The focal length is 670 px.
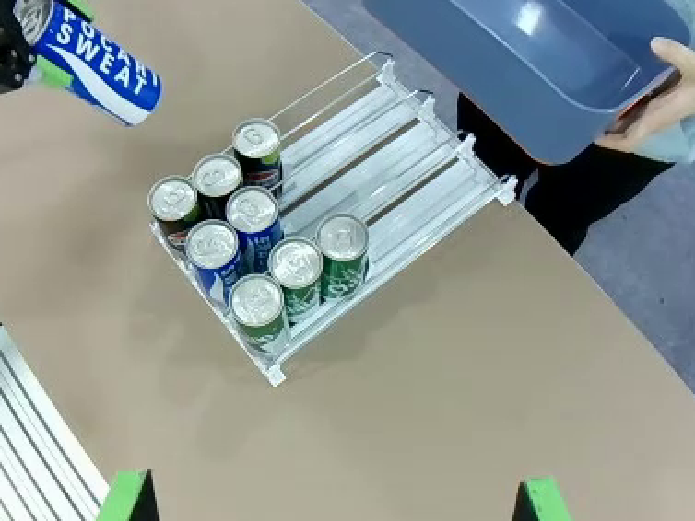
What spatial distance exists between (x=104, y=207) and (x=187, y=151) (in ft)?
0.420

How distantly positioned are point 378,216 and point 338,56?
253 mm

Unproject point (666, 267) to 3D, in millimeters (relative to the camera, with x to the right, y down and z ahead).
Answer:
(933, 10, 1789)

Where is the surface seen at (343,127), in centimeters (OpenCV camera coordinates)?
(-0.4, -17.2, 84.6)

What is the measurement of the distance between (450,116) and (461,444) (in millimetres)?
1373

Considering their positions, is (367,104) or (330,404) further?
(367,104)

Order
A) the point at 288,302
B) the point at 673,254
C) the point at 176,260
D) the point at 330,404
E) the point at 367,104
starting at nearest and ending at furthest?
the point at 288,302 < the point at 330,404 < the point at 176,260 < the point at 367,104 < the point at 673,254

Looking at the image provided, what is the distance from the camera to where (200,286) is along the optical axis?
2.430 ft

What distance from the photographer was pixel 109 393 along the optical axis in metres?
0.715

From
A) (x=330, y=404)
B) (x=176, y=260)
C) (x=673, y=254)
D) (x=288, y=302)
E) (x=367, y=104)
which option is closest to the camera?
(x=288, y=302)

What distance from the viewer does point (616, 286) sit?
5.779 feet

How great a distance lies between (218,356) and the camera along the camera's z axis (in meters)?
0.734

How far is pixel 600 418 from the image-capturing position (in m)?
0.718

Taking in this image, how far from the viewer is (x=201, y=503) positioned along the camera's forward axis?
2.207 ft

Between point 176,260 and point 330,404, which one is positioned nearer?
point 330,404

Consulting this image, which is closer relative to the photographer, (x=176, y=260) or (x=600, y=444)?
(x=600, y=444)

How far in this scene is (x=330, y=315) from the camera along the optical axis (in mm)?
749

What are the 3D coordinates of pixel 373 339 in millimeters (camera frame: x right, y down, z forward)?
(29, 89, 746)

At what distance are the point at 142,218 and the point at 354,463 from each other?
1.286ft

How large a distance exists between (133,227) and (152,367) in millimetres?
181

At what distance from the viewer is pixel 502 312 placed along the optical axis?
2.501ft

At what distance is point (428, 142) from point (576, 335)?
0.305 metres

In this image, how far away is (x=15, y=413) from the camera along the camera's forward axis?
830 millimetres
